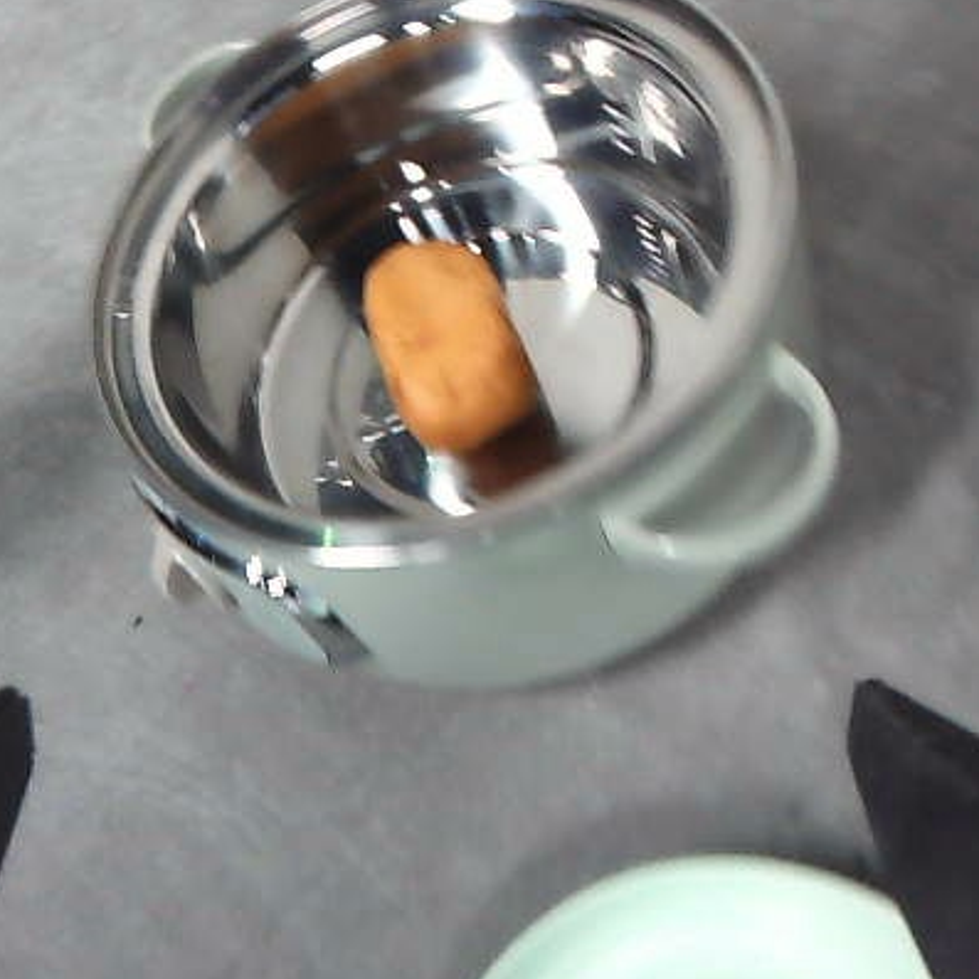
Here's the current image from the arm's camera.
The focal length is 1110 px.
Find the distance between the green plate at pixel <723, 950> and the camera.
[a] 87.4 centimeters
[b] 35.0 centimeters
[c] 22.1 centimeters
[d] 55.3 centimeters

b

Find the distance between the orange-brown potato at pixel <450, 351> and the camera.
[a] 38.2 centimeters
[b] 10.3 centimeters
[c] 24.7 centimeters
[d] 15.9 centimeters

a

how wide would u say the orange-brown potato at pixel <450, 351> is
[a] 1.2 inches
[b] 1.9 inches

b

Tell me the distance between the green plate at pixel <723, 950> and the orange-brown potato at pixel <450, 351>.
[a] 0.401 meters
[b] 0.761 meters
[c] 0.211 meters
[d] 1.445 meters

c

